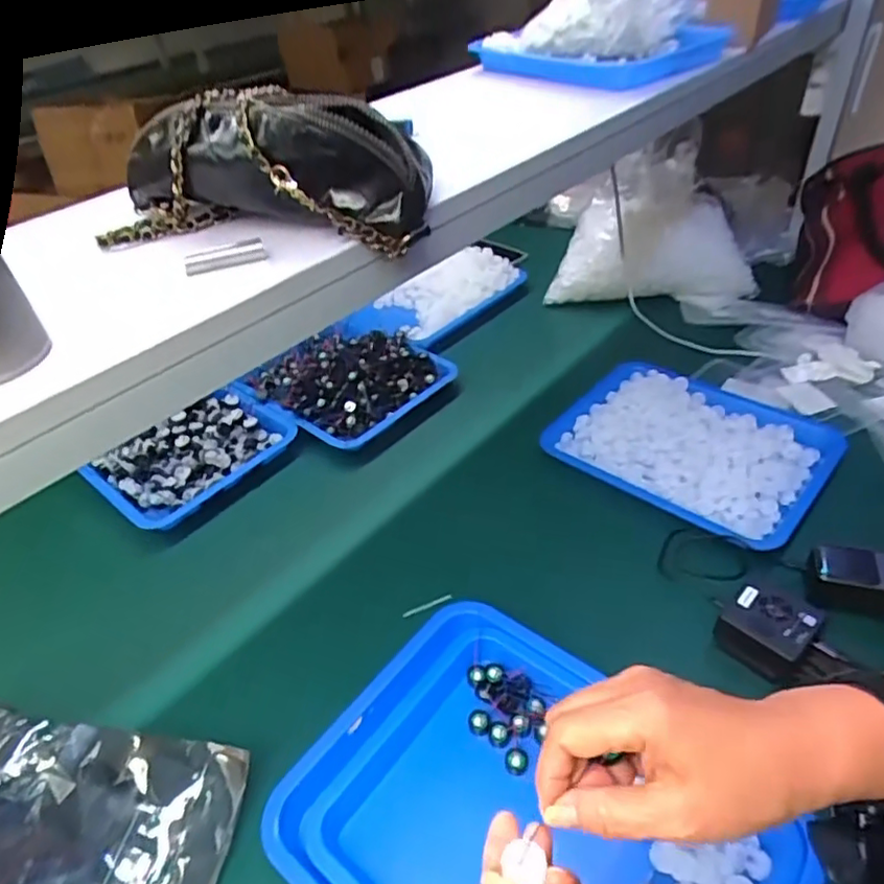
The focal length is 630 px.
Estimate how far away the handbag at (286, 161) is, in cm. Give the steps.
Edges: (126, 168), (433, 177)
Real size ≈ 21.5 cm
Size in the image = √((433 - 126)² + (177 - 168)²) = 307 px
Distance from the camera = focal length × real size / size in the image = 630 × 21.5 / 307 = 44.1 cm
